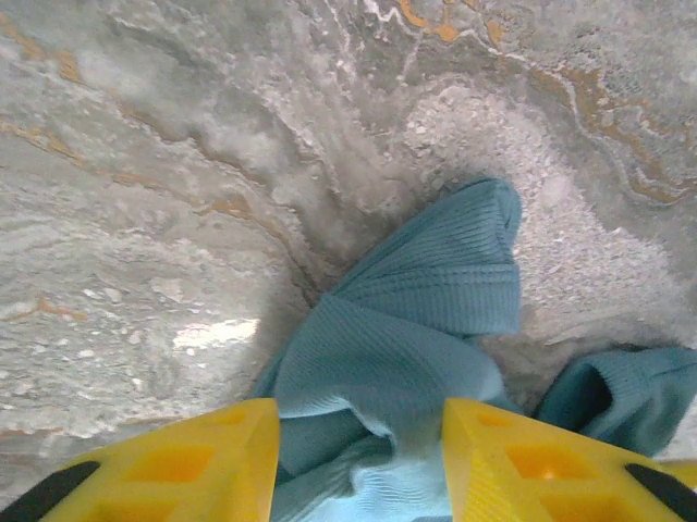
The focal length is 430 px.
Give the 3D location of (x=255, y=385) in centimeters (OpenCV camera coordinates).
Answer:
(-3.6, 4.5, 15.6)

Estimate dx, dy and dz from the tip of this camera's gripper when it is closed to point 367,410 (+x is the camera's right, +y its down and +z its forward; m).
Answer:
(0.002, 0.002, 0.013)

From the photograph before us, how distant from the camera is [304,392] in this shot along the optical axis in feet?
0.402

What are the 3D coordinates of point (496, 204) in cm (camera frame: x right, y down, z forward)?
(4.6, -1.8, 13.8)

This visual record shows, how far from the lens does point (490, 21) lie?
4.79 inches

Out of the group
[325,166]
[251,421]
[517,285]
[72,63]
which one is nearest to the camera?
[251,421]

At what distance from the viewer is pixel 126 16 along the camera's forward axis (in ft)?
0.327

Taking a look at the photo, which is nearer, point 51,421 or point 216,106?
point 216,106

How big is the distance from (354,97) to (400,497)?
0.108 m

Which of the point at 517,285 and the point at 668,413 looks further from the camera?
the point at 668,413

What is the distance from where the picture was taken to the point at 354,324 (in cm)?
13.0

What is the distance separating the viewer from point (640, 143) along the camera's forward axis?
6.09 inches

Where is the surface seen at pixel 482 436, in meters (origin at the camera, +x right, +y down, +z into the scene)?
(0.022, 0.029, 0.071)

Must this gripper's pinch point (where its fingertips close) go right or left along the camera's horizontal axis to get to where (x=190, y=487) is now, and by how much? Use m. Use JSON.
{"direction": "left", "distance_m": 0.024}

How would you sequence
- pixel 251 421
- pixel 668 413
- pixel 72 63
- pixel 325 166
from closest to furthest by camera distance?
1. pixel 251 421
2. pixel 72 63
3. pixel 325 166
4. pixel 668 413

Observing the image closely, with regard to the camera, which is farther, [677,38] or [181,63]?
[677,38]

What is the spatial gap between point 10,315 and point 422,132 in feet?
0.440

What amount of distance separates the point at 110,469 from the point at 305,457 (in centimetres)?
6.7

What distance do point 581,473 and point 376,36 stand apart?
0.111 m

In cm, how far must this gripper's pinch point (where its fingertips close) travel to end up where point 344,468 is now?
2.4

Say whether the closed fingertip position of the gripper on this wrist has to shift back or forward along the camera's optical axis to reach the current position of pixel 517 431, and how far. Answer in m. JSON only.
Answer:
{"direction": "back", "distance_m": 0.020}

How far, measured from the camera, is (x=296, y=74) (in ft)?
0.377

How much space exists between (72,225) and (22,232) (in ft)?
0.041

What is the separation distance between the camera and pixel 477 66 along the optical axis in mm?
127

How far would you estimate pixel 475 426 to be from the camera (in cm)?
7.5

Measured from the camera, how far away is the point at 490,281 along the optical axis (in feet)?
0.457

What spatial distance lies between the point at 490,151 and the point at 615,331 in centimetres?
12.1
